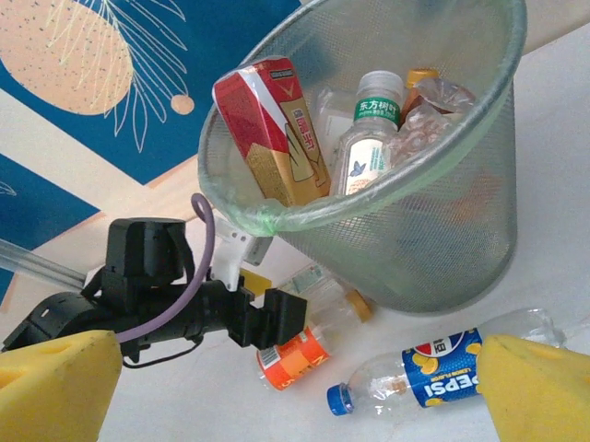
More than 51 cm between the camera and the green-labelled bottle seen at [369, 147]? no
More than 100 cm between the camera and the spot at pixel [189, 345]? no
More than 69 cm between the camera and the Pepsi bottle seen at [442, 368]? no
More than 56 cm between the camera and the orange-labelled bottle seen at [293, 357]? no
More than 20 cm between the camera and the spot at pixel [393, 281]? yes
